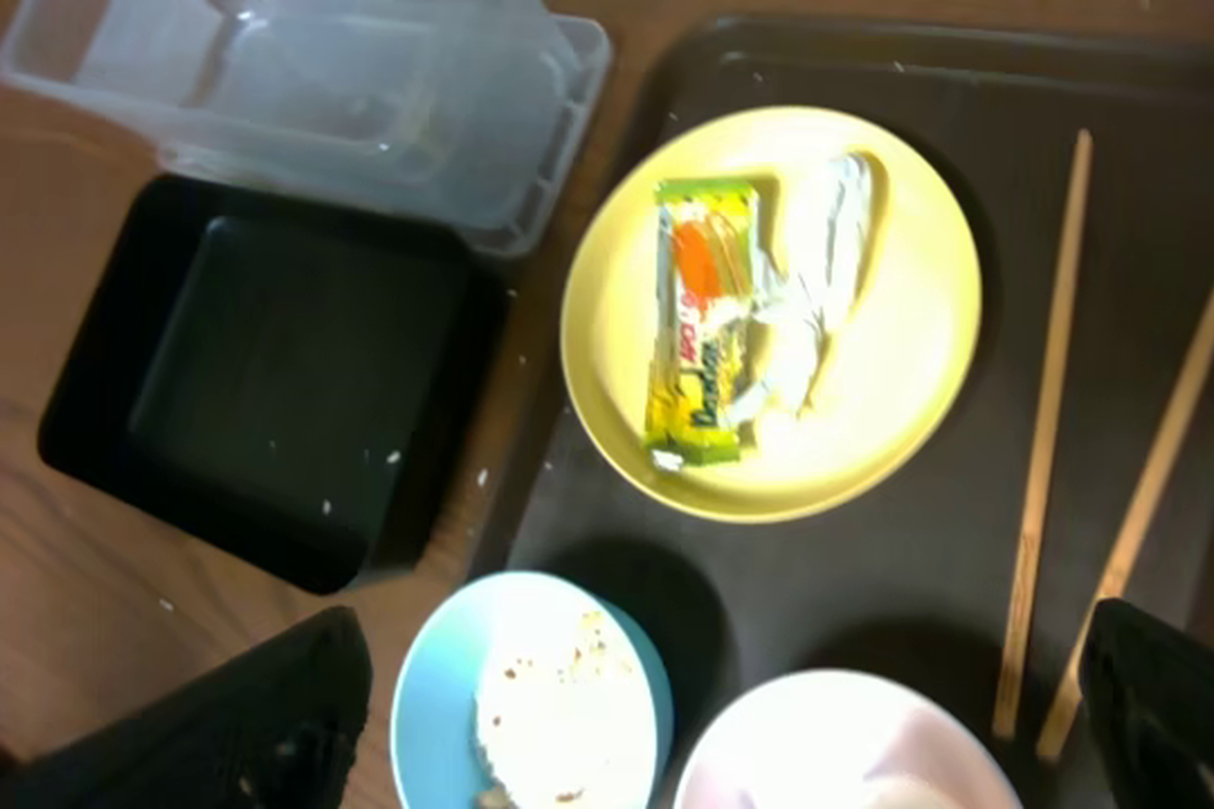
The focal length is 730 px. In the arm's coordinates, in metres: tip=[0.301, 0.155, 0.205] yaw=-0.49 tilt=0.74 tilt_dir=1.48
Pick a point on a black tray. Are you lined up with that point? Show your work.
Black tray: at (864, 585)
Spot straight below the gripper: (890, 613)
Error right in the picture: about -0.009 m
Error up in the picture: about 0.011 m
Picture right, in the arm's axes = (cos(yaw), sin(yaw)) = (cos(-0.49), sin(-0.49)) = (0.882, -0.471)
Picture up, in the arm's axes = (-sin(yaw), cos(yaw)) = (0.471, 0.882)
Move = error right * picture right + error up * picture up = -0.009 * (0.882, -0.471) + 0.011 * (0.471, 0.882) = (-0.003, 0.014) m
New position = tip + move = (0.301, 0.155) + (-0.003, 0.014) = (0.298, 0.169) m
Distance to move = sqrt((-0.003)^2 + 0.014^2) = 0.014 m
Lined up (within 0.02 m)? 0.014 < 0.02, so yes
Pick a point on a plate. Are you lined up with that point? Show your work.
Plate: at (900, 351)
Spot straight below the gripper: (890, 613)
Error right in the picture: about 0.009 m
Error up in the picture: about 0.106 m
Picture right, in the arm's axes = (cos(yaw), sin(yaw)) = (cos(-0.49), sin(-0.49)) = (0.882, -0.471)
Picture up, in the arm's axes = (-sin(yaw), cos(yaw)) = (0.471, 0.882)
Move = error right * picture right + error up * picture up = 0.009 * (0.882, -0.471) + 0.106 * (0.471, 0.882) = (0.058, 0.089) m
New position = tip + move = (0.301, 0.155) + (0.058, 0.089) = (0.359, 0.244) m
Distance to move = sqrt(0.058^2 + 0.089^2) = 0.106 m
Lined up (within 0.02 m)? 0.106 >= 0.02, so no
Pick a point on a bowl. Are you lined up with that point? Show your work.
Bowl: at (515, 610)
Spot straight below the gripper: (890, 613)
Error right in the picture: about -0.155 m
Error up in the picture: about -0.001 m
Picture right, in the arm's axes = (cos(yaw), sin(yaw)) = (cos(-0.49), sin(-0.49)) = (0.882, -0.471)
Picture up, in the arm's axes = (-sin(yaw), cos(yaw)) = (0.471, 0.882)
Move = error right * picture right + error up * picture up = -0.155 * (0.882, -0.471) + (-0.001) * (0.471, 0.882) = (-0.137, 0.072) m
New position = tip + move = (0.301, 0.155) + (-0.137, 0.072) = (0.164, 0.227) m
Distance to move = sqrt((-0.137)^2 + 0.072^2) = 0.155 m
Lined up (within 0.02 m)? 0.155 >= 0.02, so no
